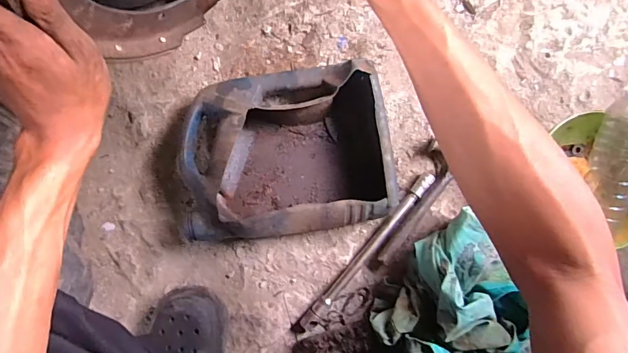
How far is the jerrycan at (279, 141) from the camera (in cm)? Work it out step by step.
Edge pixels: (178, 171), (390, 136)
Real size ≈ 32.6 cm
Size in the image = √((390 − 178)² + (171 − 136)²) = 215 px
Focal length ≈ 420 px
Distance = focal length × real size ÷ size in the image = 420 × 32.6 ÷ 215 = 63.7 cm
